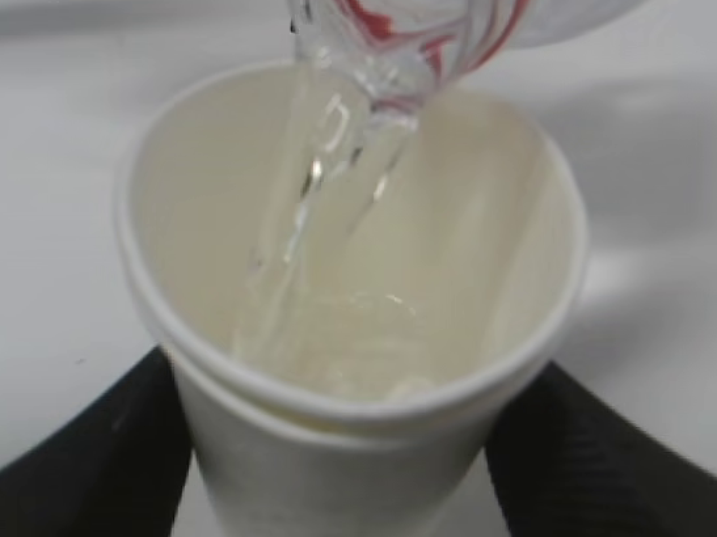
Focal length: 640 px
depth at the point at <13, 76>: 35.0 cm
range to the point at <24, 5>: 42.5 cm
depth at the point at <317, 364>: 16.1 cm
